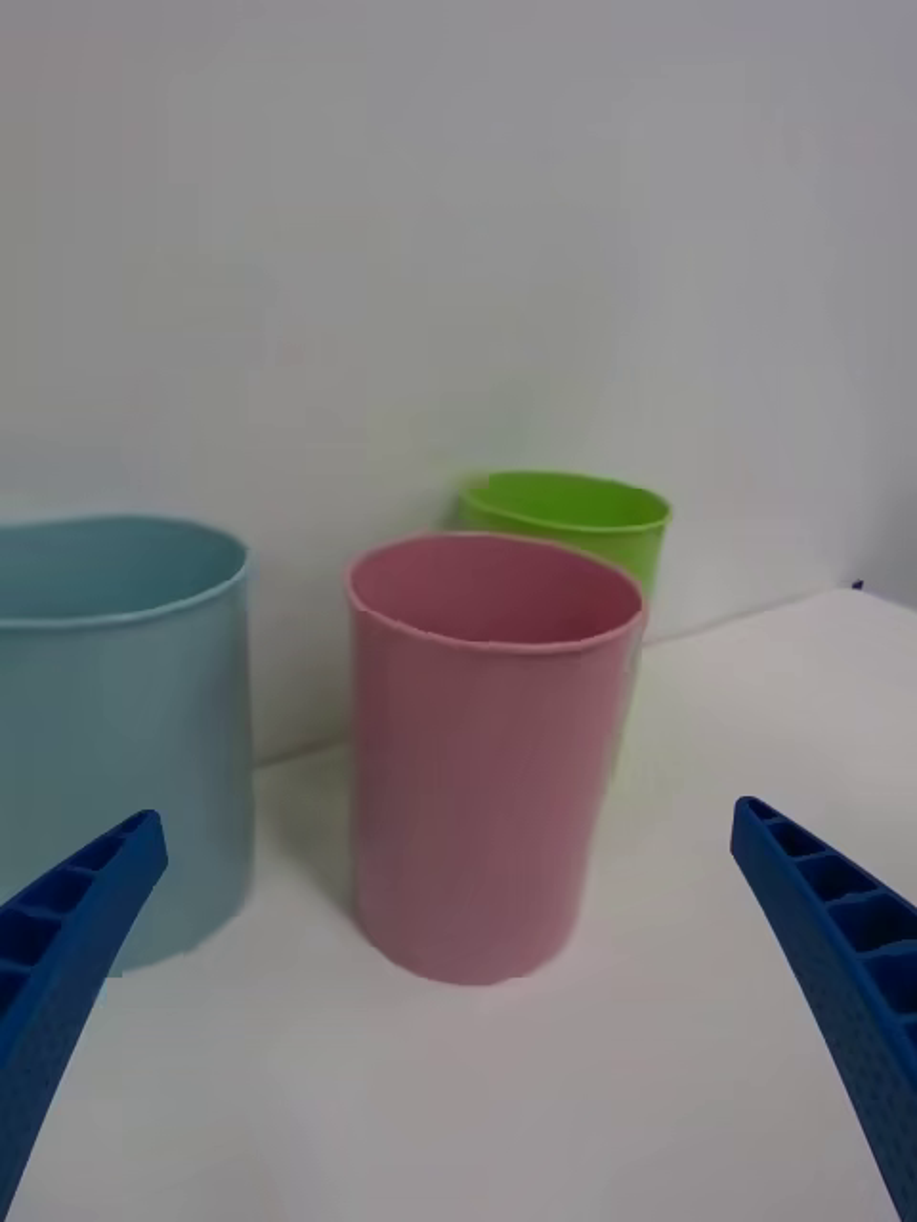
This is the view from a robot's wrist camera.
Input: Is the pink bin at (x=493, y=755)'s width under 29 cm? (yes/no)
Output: yes
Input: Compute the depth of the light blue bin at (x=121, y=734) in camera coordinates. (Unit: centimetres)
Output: 36.8
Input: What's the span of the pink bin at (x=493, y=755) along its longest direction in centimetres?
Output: 27.0
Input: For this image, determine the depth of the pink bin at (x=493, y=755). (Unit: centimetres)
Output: 36.6
